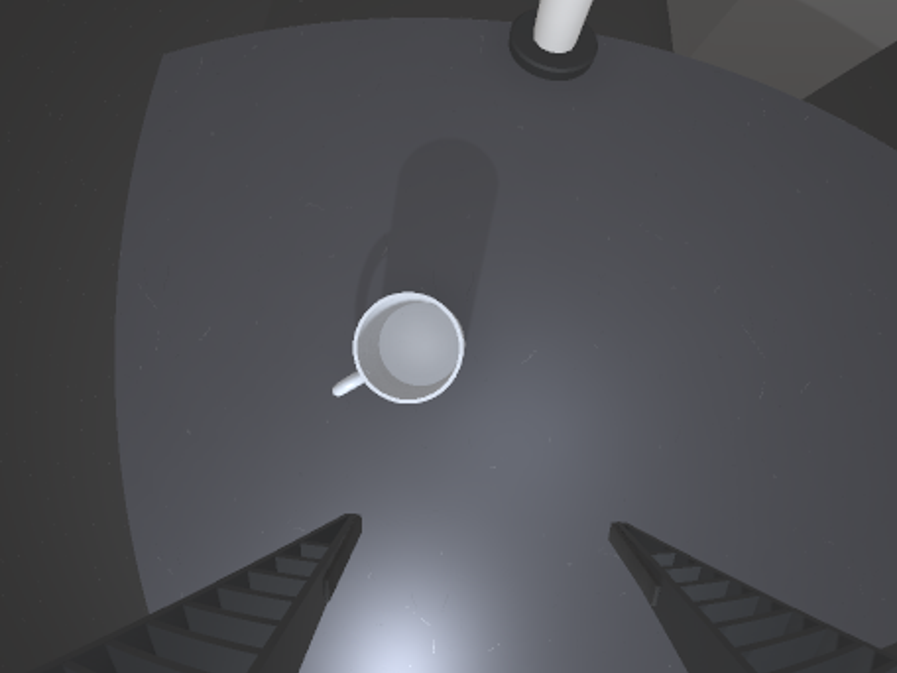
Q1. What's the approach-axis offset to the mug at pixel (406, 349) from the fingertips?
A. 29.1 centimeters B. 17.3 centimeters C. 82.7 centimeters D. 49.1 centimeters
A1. A

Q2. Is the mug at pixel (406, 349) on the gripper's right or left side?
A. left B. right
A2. A

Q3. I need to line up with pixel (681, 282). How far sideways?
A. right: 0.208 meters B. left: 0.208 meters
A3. A

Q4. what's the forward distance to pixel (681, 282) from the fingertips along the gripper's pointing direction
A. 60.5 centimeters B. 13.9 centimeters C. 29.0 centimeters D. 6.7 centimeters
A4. C

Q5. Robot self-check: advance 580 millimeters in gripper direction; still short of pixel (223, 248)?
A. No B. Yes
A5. A

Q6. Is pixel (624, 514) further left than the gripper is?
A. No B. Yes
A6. A

